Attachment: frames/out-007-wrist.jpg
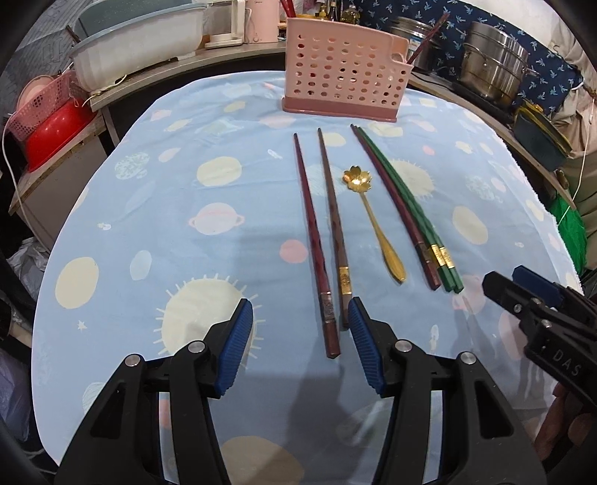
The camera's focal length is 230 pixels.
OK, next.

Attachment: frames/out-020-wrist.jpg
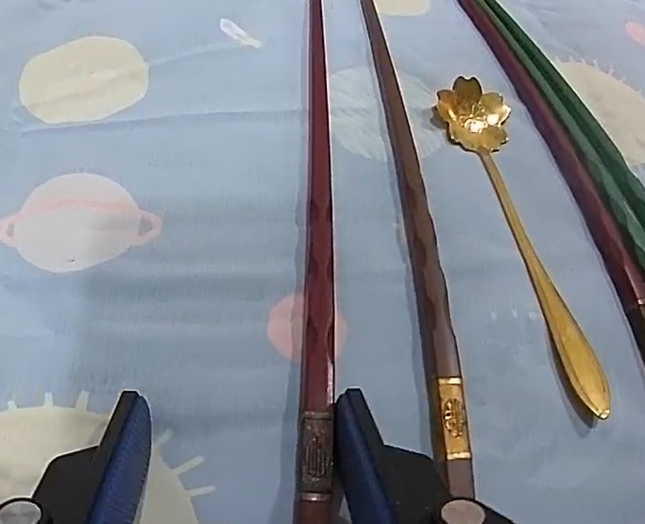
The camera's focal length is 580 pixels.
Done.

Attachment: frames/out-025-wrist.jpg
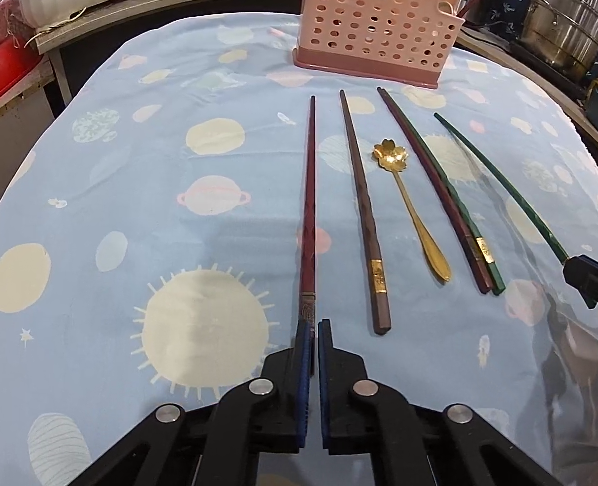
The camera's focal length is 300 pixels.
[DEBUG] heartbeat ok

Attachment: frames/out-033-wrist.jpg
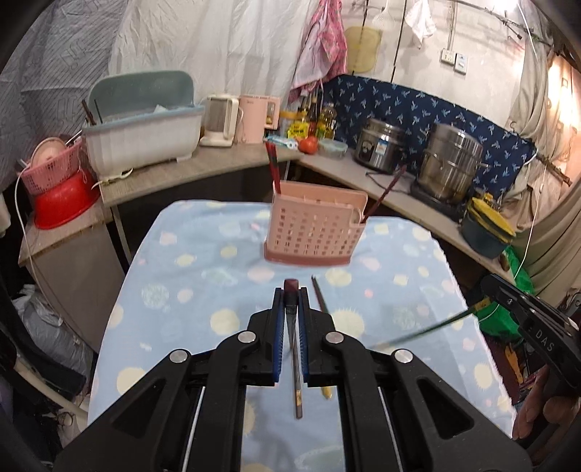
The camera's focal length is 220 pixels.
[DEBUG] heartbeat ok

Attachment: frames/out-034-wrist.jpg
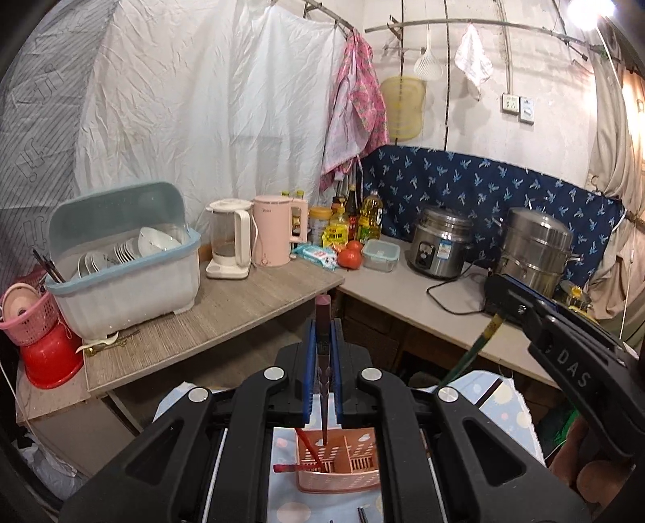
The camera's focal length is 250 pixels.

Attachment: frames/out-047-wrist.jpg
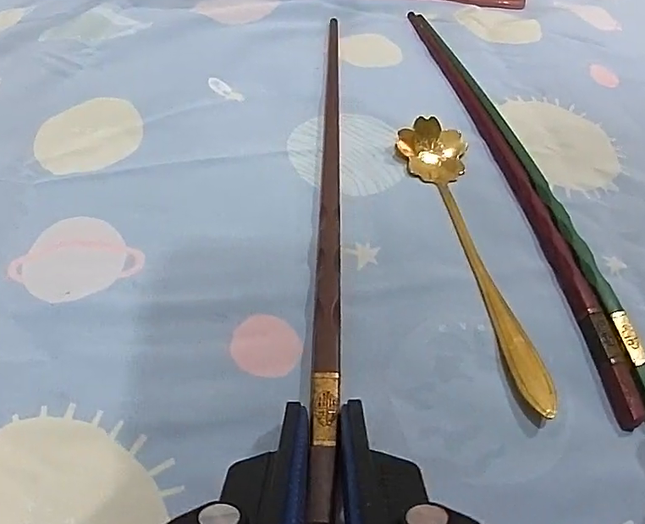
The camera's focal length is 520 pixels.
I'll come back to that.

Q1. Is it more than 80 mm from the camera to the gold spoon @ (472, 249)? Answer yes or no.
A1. Yes

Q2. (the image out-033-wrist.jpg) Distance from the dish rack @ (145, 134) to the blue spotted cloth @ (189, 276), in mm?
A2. 444 mm

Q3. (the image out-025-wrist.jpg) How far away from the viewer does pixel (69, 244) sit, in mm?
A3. 150 mm

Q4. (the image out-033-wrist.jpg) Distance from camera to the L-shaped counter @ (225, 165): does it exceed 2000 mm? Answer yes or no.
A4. No

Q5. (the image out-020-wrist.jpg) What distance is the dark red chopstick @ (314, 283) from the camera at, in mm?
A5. 147 mm

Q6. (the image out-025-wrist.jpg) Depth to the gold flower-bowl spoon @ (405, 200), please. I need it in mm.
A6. 195 mm

